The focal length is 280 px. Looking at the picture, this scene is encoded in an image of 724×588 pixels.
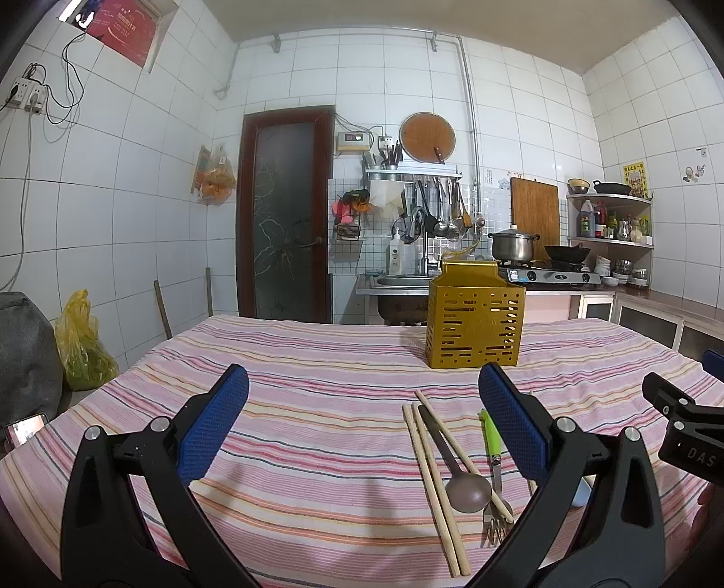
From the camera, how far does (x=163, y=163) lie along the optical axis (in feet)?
3.79

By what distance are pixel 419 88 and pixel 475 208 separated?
3.077 feet

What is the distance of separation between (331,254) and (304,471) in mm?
1588

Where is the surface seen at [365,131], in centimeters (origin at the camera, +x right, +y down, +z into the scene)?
(2.2, -100.0, 159.3)

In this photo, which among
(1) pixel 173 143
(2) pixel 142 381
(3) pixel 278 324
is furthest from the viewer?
(1) pixel 173 143

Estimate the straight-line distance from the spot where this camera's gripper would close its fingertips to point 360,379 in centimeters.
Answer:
26.1

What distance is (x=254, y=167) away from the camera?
1.68m

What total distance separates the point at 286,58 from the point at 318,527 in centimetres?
240.4

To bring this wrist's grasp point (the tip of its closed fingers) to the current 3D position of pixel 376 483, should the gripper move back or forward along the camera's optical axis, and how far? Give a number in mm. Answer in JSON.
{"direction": "forward", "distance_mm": 57}

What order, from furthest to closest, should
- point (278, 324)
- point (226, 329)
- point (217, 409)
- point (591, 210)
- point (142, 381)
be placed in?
point (591, 210) → point (278, 324) → point (226, 329) → point (142, 381) → point (217, 409)

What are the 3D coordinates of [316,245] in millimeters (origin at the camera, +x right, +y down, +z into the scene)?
(-283, -271, 1736)

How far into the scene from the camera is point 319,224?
1.71 metres

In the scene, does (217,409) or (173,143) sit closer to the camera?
(217,409)

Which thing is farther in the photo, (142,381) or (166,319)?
(166,319)

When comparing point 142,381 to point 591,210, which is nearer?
point 142,381

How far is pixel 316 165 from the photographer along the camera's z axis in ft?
5.43

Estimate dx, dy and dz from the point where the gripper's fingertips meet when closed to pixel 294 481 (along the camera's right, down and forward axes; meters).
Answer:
(-0.055, 0.123, 0.054)

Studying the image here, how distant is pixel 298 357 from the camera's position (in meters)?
0.44

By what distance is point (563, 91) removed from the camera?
1.49 meters

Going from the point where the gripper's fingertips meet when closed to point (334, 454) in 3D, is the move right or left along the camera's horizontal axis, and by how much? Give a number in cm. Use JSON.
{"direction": "left", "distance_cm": 2.5}

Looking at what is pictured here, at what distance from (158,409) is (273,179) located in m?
1.73

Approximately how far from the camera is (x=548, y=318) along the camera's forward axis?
124.0cm

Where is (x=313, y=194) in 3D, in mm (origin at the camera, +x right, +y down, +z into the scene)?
(-308, -592, 1687)

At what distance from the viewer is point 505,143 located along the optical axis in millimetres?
1597

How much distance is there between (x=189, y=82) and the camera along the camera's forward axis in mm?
1161

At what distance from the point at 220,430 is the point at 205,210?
200.8cm

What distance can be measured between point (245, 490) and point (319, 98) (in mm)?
2044
